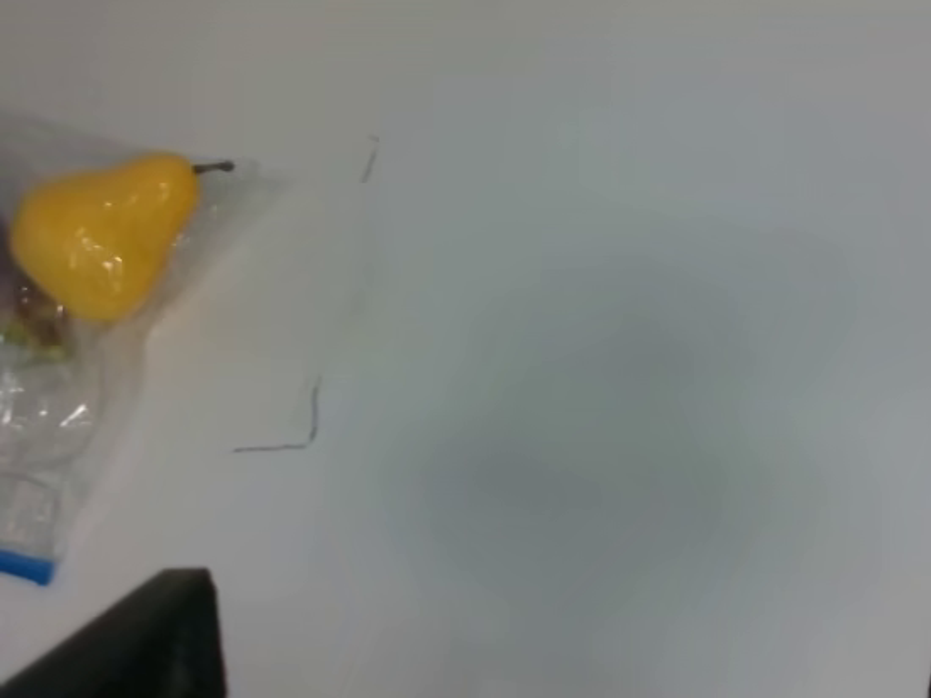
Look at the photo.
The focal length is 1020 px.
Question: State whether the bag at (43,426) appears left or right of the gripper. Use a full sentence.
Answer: The bag at (43,426) is positioned to the gripper's left.

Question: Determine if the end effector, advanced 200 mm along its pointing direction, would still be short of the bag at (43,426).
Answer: Yes

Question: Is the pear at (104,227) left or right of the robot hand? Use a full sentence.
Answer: Horizontally, the pear at (104,227) is offset from the gripper to the left.

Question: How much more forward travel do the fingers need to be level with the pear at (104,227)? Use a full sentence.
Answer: Measured along the approach axis, the fingertips are short of the pear at (104,227) by 15.2 in.

